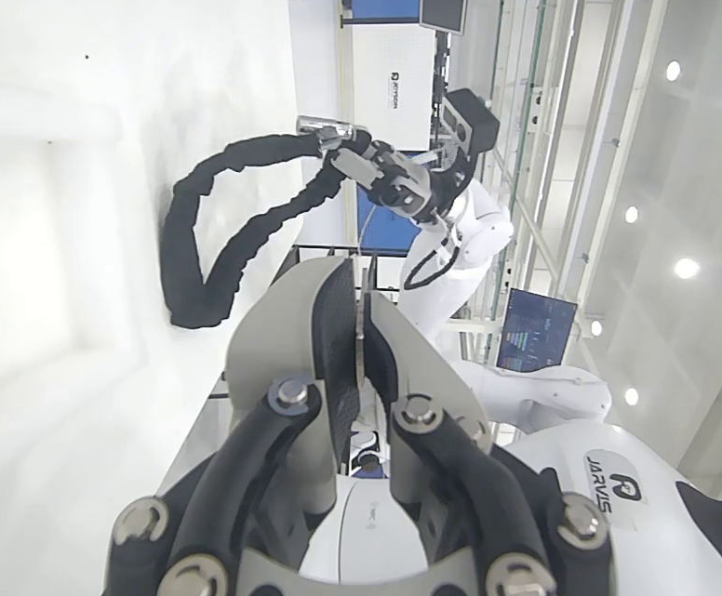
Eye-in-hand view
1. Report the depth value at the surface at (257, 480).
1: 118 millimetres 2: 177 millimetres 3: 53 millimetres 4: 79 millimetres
4: 79 millimetres
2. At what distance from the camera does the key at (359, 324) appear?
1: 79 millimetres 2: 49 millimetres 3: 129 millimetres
3: 129 millimetres
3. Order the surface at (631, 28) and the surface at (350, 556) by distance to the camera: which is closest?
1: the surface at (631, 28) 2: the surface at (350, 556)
2: the surface at (350, 556)
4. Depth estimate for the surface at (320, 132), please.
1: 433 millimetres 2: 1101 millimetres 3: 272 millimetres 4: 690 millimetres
1: 433 millimetres
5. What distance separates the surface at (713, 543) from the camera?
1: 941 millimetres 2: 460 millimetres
2: 460 millimetres
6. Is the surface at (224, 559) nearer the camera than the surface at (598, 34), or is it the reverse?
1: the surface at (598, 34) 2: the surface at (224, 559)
2: the surface at (224, 559)
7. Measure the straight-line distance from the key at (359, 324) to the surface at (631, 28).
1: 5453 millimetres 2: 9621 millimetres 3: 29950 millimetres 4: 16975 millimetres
1: 5453 millimetres
